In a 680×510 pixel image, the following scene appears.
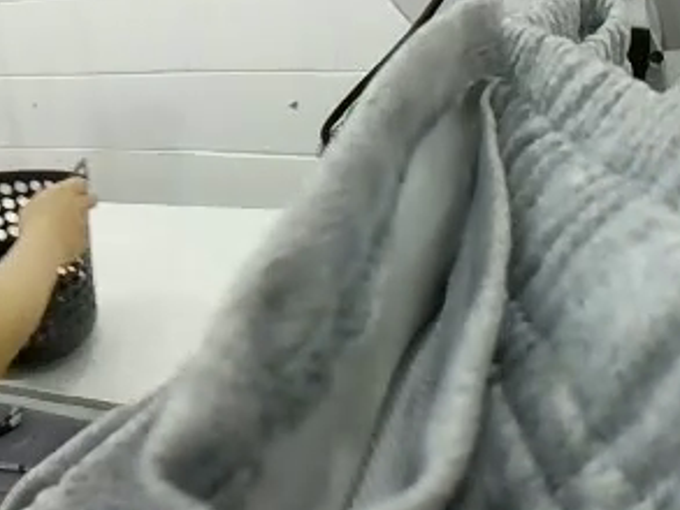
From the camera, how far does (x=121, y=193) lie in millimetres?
1964

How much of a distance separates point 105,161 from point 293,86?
20.22 inches

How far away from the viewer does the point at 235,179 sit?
187.4 centimetres

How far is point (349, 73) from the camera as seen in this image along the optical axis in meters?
1.718

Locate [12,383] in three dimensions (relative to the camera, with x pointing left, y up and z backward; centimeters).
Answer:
(40.9, -16.4, -99.1)

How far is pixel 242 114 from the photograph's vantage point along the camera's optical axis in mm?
1809

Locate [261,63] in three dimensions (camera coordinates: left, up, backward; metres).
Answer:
(0.168, 0.409, -1.757)

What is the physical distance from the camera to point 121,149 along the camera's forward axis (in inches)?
75.52

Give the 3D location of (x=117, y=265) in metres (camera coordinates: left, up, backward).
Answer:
(0.343, -0.017, -1.266)

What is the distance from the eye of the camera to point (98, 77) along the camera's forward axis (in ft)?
6.101

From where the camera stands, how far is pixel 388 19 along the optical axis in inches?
65.42

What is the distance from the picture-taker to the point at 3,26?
1.863 m

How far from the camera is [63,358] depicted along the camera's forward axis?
3.401 feet
